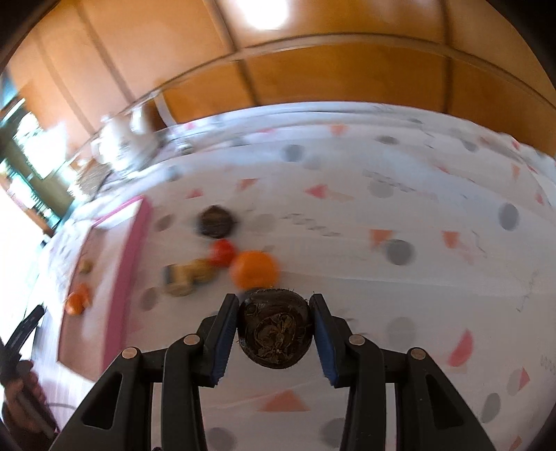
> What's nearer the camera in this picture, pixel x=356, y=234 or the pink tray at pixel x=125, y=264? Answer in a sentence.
Of the two, pixel x=356, y=234 and the pink tray at pixel x=125, y=264, the one nearest the camera is pixel x=356, y=234.
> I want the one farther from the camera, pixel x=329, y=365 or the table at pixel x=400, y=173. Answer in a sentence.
Between pixel x=329, y=365 and the table at pixel x=400, y=173, the more distant from the lens is the table at pixel x=400, y=173.
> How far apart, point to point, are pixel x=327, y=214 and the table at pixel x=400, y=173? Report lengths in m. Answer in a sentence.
The real-world distance between pixel x=327, y=214 and the table at pixel x=400, y=173 is approximately 0.116 m.
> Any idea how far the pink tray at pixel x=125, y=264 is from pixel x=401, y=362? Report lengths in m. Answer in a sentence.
The distance of the pink tray at pixel x=125, y=264 from pixel x=401, y=362 is about 0.305 m.
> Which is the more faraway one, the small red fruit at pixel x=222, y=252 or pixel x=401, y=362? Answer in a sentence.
Comparing the small red fruit at pixel x=222, y=252 with pixel x=401, y=362, the object at greater depth is the small red fruit at pixel x=222, y=252.
